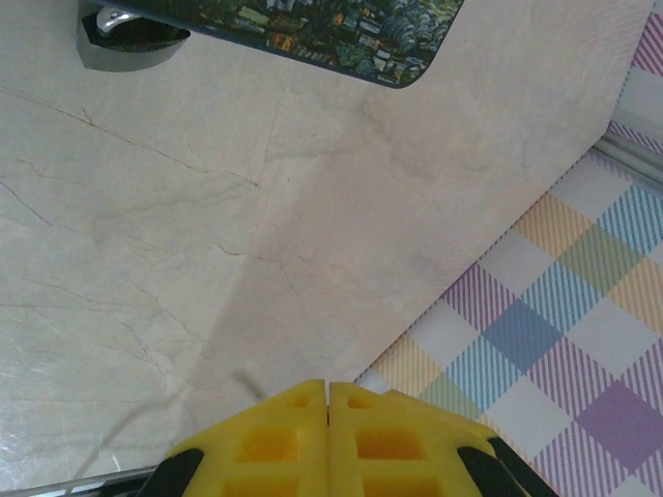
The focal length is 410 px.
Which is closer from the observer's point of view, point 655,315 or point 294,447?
point 294,447

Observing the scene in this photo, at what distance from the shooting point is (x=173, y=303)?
0.27 metres

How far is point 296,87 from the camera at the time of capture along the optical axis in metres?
0.21

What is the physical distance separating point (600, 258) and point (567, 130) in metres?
0.24

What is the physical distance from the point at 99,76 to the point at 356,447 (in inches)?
6.30

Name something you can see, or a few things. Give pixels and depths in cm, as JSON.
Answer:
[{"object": "metal fitting", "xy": [128, 36], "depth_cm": 12.5}, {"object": "plaid wall", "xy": [560, 342], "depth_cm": 63.1}]

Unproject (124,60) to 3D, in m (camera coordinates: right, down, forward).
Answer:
(-0.068, -0.064, 0.136)

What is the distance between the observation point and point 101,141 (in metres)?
0.17

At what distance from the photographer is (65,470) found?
313 mm

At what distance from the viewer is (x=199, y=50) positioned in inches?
6.68

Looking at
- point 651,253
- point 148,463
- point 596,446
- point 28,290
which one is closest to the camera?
point 28,290

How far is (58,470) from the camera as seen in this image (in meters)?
0.31

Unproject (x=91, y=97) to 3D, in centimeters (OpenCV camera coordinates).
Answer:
(-9.1, -5.9, 15.6)

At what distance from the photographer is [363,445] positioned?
7.0 cm

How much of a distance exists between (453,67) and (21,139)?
0.26 metres

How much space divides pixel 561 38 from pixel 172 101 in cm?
35.2

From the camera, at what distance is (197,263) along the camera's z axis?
10.01 inches
